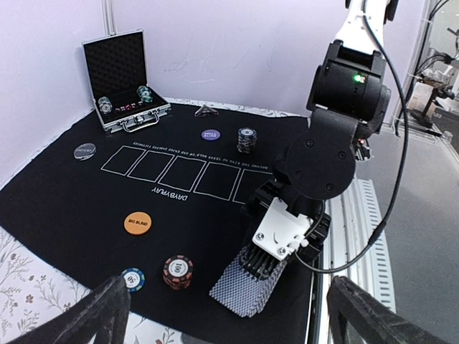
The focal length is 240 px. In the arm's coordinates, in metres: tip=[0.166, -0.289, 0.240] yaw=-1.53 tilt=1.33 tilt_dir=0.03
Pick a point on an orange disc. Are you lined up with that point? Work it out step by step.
Orange disc: pixel (138, 222)
Going straight down, the gripper lands: below the picture
Offset right in the picture: about -0.149 m
Offset up in the picture: about 0.208 m
Picture right, in the arm's axes = (cos(yaw), sin(yaw)) = (cos(-1.53), sin(-1.53)) = (0.041, -0.999)
Picture up, in the arm's axes = (-sin(yaw), cos(yaw)) = (0.999, 0.041)
Move = offset right * picture right + offset up * picture up = -0.149 * (0.041, -0.999) + 0.208 * (0.999, 0.041) = (0.202, 0.157) m
Target = tip + move = (0.166, -0.289) + (0.202, 0.157) = (0.368, -0.132) m
Distance to move = sqrt(0.202^2 + 0.157^2) = 0.256 m
Lined up (within 0.02 m)? 0.256 >= 0.02, so no
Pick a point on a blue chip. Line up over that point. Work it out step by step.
Blue chip: pixel (134, 277)
Going straight down, the gripper lands: below the picture
Offset right in the picture: about -0.130 m
Offset up in the picture: about 0.104 m
Picture right, in the arm's axes = (cos(yaw), sin(yaw)) = (cos(-1.53), sin(-1.53)) = (0.041, -0.999)
Picture up, in the arm's axes = (-sin(yaw), cos(yaw)) = (0.999, 0.041)
Move = offset right * picture right + offset up * picture up = -0.130 * (0.041, -0.999) + 0.104 * (0.999, 0.041) = (0.099, 0.134) m
Target = tip + move = (0.166, -0.289) + (0.099, 0.134) = (0.265, -0.155) m
Distance to move = sqrt(0.099^2 + 0.134^2) = 0.167 m
Already lined up (within 0.02 m)? 0.167 >= 0.02, so no
